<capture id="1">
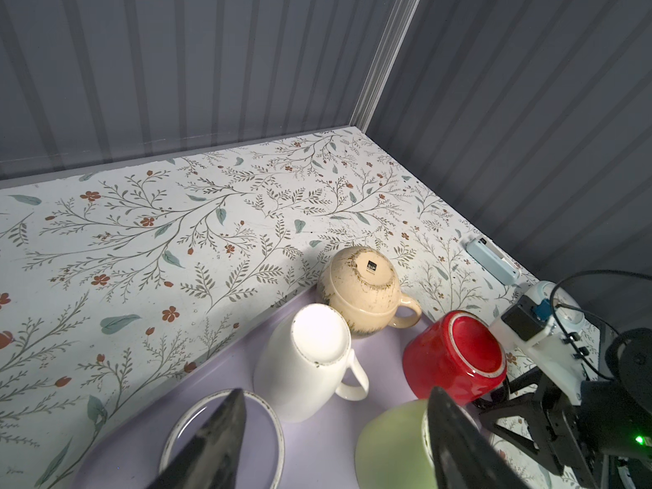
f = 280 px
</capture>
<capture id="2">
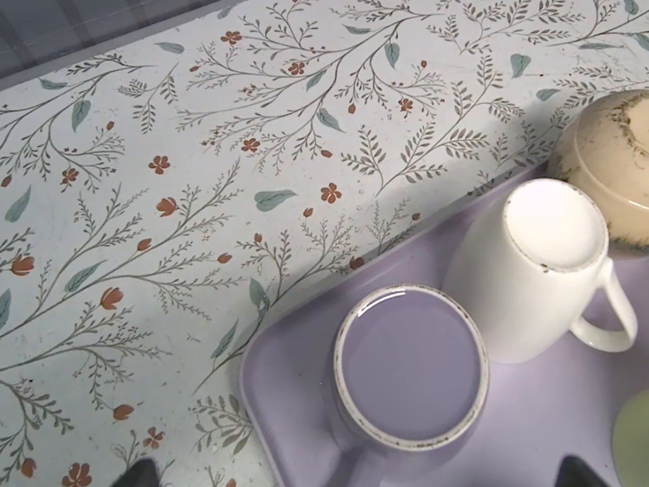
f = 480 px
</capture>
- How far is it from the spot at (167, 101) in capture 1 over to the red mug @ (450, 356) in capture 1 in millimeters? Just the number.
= 512
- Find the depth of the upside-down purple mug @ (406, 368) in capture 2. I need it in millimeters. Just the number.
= 229
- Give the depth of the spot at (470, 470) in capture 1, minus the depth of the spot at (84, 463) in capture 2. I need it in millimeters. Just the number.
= -240
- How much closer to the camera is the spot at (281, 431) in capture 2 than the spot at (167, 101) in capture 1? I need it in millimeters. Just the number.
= 138
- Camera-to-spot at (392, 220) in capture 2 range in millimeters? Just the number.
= 364
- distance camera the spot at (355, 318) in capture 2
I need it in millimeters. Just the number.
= 239
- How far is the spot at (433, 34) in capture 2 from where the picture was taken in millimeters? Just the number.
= 448
